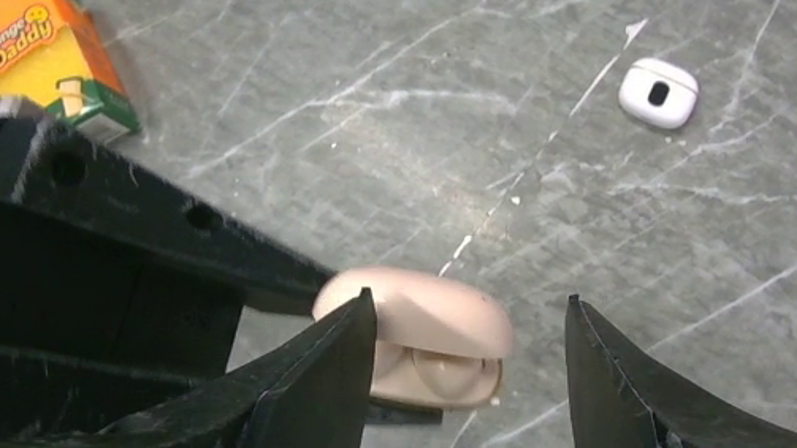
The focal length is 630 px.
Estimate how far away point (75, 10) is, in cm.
47.1
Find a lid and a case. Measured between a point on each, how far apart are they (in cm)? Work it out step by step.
Lid: at (423, 311), depth ≈ 16.1 cm
Case: at (434, 369), depth ≈ 16.4 cm
Offset across the image ≈ 1.6 cm
Depth offset = 16.4 − 16.1 = 0.3 cm
Total distance = √(offset across the image² + depth offset²) = √(1.6² + 0.3²) = 1.6 cm
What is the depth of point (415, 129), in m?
0.47
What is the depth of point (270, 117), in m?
0.47
